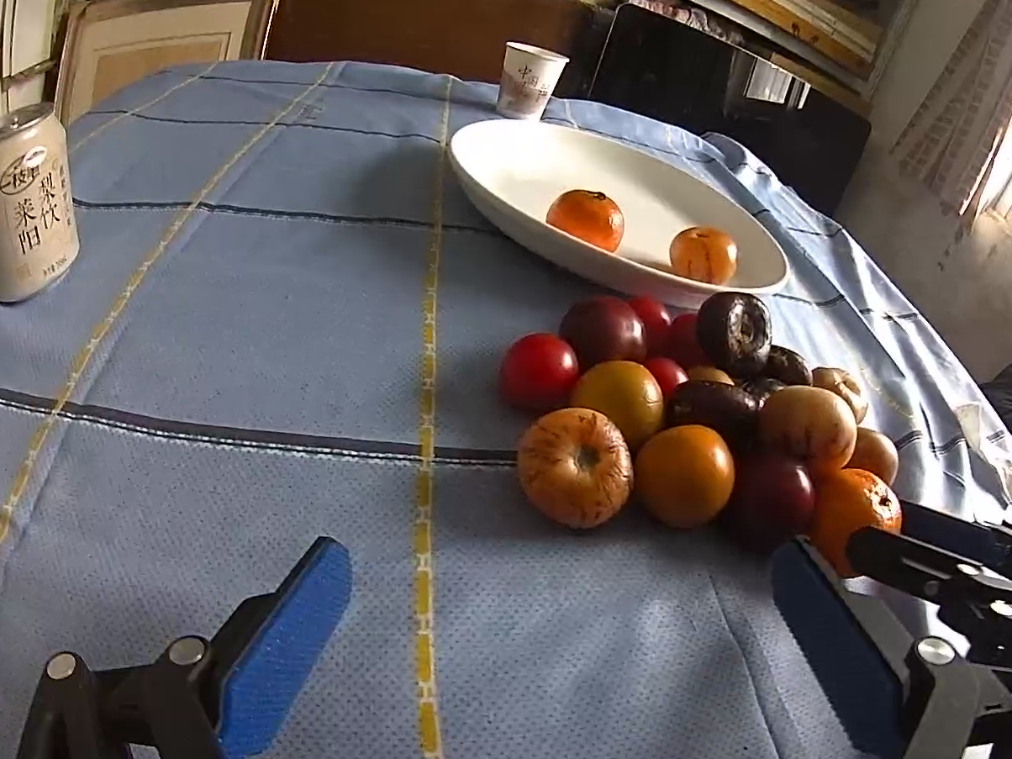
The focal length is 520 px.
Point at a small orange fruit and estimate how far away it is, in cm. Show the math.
Pixel: (589, 215)
Opposite edges: (555, 199), (623, 230)
Size in pixels = √((623 − 555)² + (230 − 199)²) = 75 px
Real size ≈ 4.2 cm
Depth = focal length × real size / size in pixels = 520 × 4.2 / 75 = 29.1 cm
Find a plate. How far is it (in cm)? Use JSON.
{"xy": [514, 169], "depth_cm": 36.9}
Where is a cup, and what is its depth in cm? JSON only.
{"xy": [533, 71], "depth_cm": 47.4}
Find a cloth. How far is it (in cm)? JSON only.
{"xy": [122, 450], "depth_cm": 13.2}
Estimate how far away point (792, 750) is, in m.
0.125
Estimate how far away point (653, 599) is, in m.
0.165
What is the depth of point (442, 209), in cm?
30.9
